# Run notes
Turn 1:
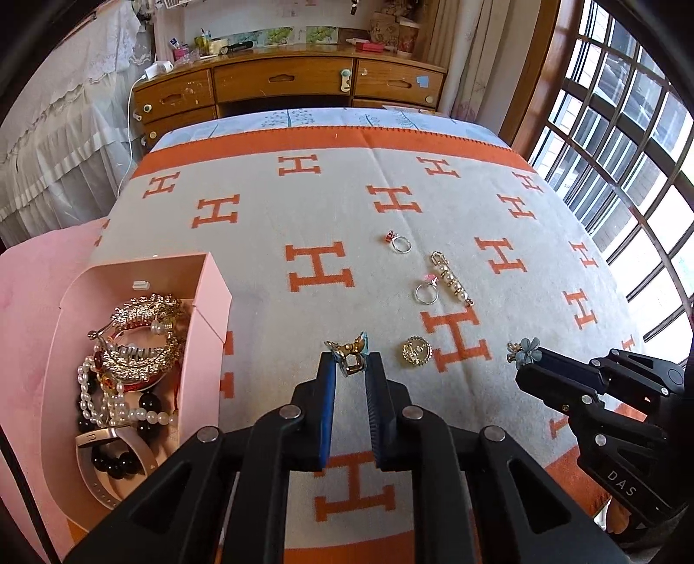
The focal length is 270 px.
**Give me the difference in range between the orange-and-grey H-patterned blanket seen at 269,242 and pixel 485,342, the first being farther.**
About 1.3 in.

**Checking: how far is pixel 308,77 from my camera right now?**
About 26.8 in.

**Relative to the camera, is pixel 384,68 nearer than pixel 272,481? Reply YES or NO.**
NO

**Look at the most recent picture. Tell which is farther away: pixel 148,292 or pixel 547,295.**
Pixel 547,295 is further away.

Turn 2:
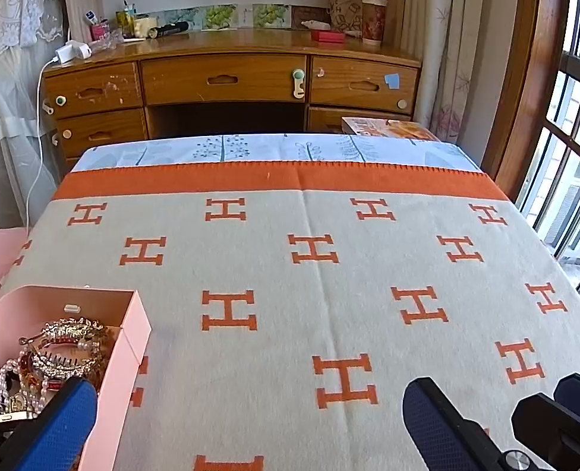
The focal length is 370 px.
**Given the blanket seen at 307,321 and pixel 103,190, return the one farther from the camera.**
Pixel 103,190 is more distant.

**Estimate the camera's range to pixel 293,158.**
Somewhere near 20.8 in.

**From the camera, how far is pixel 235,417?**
9.0 in, roughly.

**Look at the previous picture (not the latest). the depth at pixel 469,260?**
Its depth is about 8.5 in.

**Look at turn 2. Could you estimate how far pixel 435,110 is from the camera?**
It's roughly 41.7 in from the lens.

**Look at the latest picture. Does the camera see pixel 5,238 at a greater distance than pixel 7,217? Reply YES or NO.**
NO

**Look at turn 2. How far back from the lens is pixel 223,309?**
11.9 in or so.

